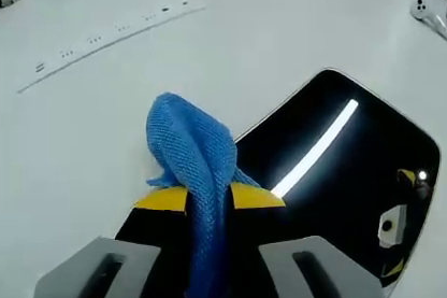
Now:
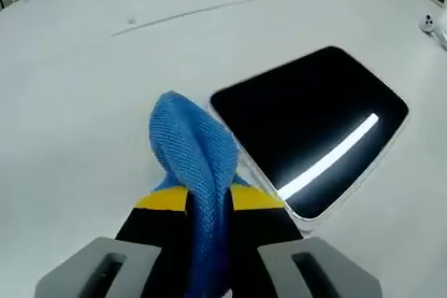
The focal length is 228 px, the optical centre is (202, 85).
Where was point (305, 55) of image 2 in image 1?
[290, 92]
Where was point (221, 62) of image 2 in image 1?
hidden
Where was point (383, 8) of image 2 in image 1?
out of view
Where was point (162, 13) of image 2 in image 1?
[82, 45]
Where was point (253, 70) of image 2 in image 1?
hidden
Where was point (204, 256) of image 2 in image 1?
on the gripper
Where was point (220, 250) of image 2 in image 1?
on the gripper
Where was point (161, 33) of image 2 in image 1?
[74, 81]
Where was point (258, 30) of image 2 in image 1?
[212, 56]
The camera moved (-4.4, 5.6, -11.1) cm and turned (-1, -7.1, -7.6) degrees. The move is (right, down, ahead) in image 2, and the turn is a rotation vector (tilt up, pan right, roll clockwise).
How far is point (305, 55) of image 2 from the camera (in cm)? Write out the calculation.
Match in image 1: (290, 92)
Lens distortion: too large to triangulate
Depth: about 28.6 cm
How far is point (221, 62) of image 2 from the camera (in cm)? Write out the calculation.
Match in image 1: hidden, so can't triangulate
Depth: about 28.5 cm
